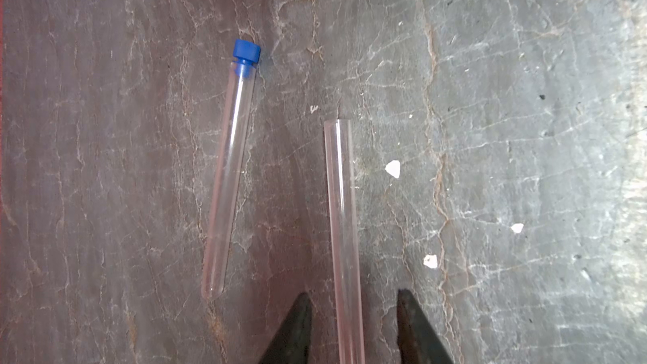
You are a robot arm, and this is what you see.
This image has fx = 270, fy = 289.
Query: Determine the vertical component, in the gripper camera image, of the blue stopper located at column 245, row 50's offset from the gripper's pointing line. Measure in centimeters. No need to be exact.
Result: 6 up
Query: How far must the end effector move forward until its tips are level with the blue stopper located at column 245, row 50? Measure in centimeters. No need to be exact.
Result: 12
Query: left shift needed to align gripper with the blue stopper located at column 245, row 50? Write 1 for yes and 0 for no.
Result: 1
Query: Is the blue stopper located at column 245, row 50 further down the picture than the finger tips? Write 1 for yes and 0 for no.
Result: 0
